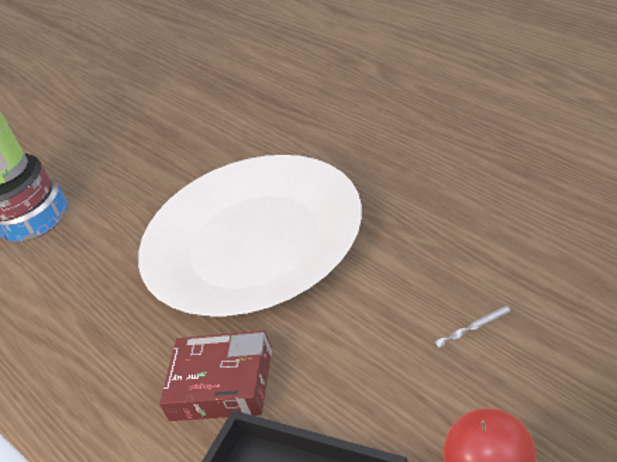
| nearest to cam (pixel (127, 38)|the box at (217, 376)) | the box at (217, 376) |
| range to pixel (548, 2) | 116.2 centimeters |
| foreground pick, pixel (354, 62) vs pixel (571, 210) | pixel (571, 210) |
